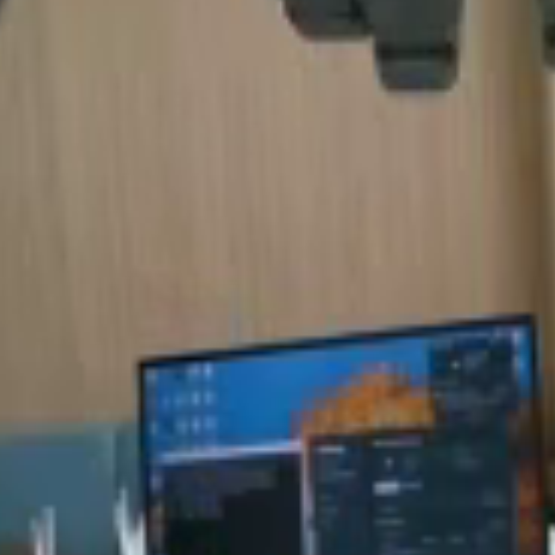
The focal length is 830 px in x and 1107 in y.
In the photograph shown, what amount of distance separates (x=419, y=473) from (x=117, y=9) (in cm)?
212.4

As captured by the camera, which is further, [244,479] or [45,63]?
[45,63]

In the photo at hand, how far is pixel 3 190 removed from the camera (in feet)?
9.53

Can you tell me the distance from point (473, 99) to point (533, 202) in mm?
325

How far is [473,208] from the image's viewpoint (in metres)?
2.73

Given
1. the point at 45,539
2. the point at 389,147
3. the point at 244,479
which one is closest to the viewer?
the point at 244,479

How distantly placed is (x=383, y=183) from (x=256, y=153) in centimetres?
43.0

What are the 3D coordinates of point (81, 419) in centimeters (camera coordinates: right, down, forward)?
(-67.2, 37.2, 288.4)

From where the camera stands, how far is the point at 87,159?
287.5 centimetres

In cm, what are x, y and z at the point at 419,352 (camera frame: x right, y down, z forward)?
(18.6, 7.5, 107.3)

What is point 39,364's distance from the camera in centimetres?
289.5

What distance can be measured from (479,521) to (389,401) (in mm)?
165

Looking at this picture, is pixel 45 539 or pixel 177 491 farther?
pixel 45 539

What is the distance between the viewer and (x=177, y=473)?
44.99 inches

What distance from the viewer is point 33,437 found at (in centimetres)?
269.4

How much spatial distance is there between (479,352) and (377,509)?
205mm

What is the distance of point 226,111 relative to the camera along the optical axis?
2820mm

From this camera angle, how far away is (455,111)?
2.73 meters

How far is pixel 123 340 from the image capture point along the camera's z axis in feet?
9.40

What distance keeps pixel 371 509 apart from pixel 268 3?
6.419ft

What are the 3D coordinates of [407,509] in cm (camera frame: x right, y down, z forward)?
(17.0, 22.9, 106.0)

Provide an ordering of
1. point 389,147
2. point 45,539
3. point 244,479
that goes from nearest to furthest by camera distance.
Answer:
point 244,479 → point 45,539 → point 389,147
